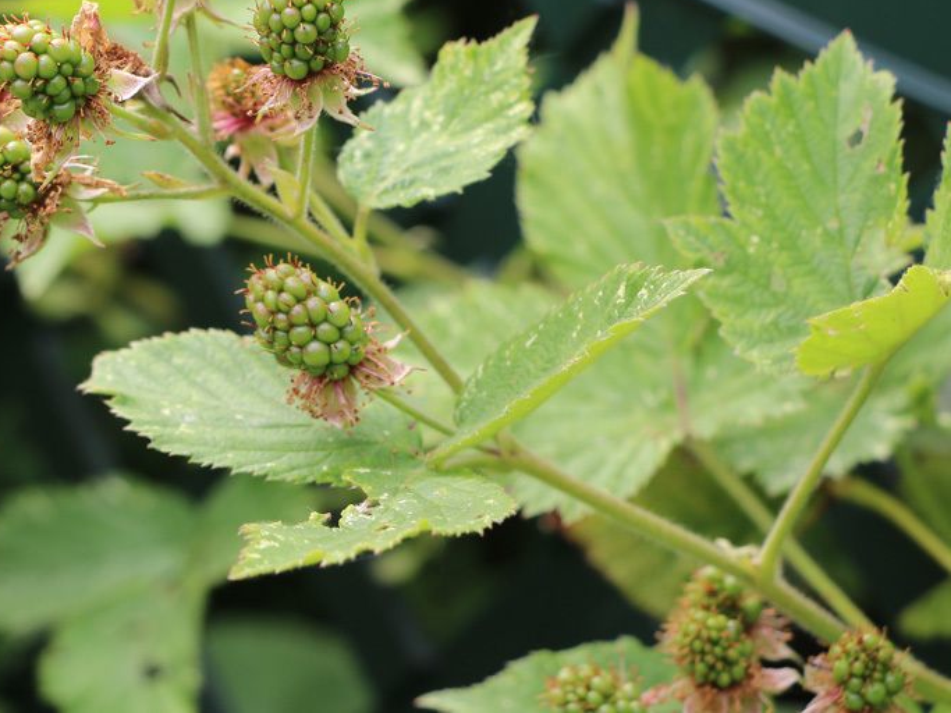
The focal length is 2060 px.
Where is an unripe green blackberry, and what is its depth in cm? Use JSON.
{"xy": [305, 320], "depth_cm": 23.6}
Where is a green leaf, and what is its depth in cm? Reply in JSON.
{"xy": [802, 204], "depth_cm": 26.5}
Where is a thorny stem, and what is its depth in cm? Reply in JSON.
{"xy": [813, 475], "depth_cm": 25.3}
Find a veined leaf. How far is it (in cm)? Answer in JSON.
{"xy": [240, 411], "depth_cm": 25.2}
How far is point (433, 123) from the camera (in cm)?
26.8
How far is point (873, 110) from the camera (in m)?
0.261
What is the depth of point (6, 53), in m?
0.235
